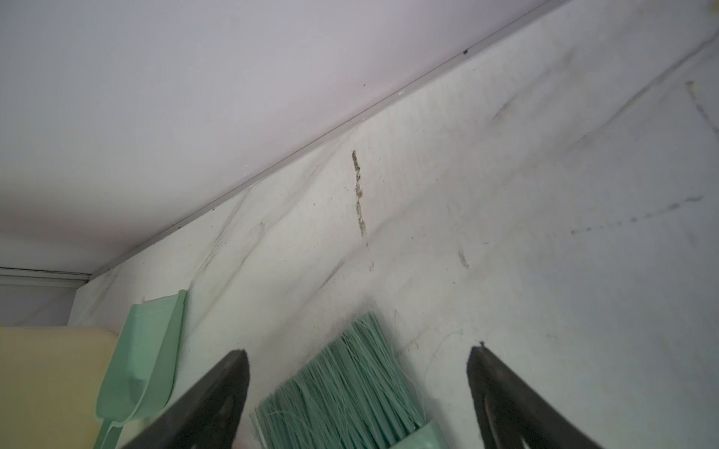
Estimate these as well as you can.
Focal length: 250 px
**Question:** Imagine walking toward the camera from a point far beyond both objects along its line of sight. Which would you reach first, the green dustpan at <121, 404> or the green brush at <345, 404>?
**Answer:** The green dustpan

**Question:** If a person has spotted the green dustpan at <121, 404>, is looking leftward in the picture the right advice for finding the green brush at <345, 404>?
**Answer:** No

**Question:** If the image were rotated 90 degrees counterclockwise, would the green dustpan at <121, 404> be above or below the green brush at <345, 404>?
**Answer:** Below

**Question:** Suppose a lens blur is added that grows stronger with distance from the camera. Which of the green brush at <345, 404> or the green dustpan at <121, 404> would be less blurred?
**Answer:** The green brush

